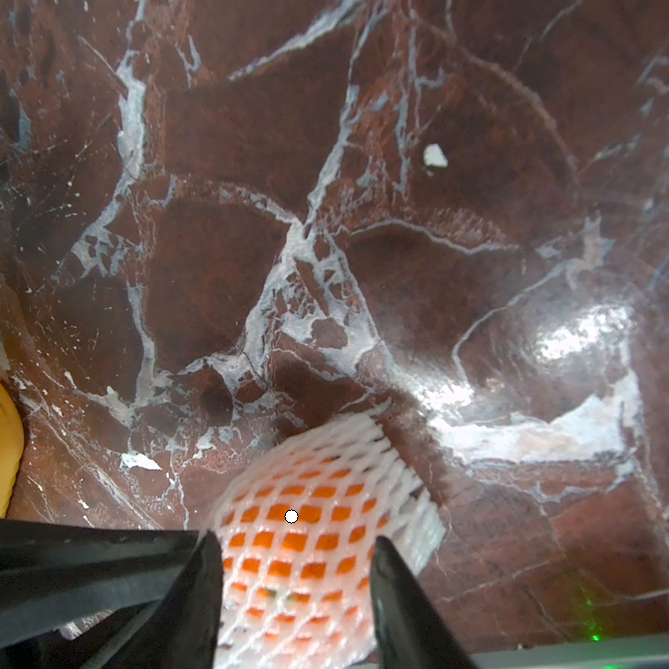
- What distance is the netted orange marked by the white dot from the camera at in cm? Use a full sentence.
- The distance from the camera to the netted orange marked by the white dot comes out to 12.6cm.
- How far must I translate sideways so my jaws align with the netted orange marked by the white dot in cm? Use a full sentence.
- Relative to the jaws, the side-to-side position of the netted orange marked by the white dot is 0.1cm left.
